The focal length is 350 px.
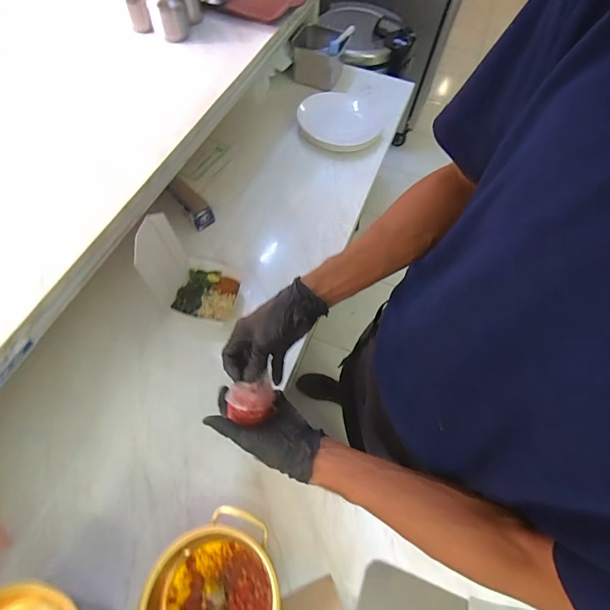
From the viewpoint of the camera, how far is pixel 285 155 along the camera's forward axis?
1.018m

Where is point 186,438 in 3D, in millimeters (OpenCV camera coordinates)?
(-207, 233, 619)

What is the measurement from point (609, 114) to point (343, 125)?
0.867 meters

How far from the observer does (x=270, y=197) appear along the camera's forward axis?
1011 mm

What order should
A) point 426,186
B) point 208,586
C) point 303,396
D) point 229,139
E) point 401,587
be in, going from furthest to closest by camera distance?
point 303,396
point 229,139
point 401,587
point 208,586
point 426,186

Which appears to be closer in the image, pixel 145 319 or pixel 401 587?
pixel 401 587

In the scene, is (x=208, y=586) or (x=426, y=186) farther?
(x=208, y=586)

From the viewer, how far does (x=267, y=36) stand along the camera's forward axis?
860 mm

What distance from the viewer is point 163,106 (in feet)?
3.350

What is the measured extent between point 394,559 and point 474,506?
0.947ft

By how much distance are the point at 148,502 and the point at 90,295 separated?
0.415 meters

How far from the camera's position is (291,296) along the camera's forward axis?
1.360 feet

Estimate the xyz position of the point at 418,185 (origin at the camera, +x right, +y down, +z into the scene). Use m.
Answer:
(0.133, -0.140, 0.416)

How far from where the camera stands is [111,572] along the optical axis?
513mm

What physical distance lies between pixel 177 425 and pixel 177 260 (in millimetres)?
314

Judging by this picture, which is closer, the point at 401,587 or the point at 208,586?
the point at 208,586

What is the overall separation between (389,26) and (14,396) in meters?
1.575

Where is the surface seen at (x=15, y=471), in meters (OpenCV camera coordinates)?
(-0.465, 0.267, 0.568)

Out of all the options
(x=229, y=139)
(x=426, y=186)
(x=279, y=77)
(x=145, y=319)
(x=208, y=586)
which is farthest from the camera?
(x=279, y=77)

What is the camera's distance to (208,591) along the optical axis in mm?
509

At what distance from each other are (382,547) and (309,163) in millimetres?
934

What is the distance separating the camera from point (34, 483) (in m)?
0.563

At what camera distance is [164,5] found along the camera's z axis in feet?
2.533
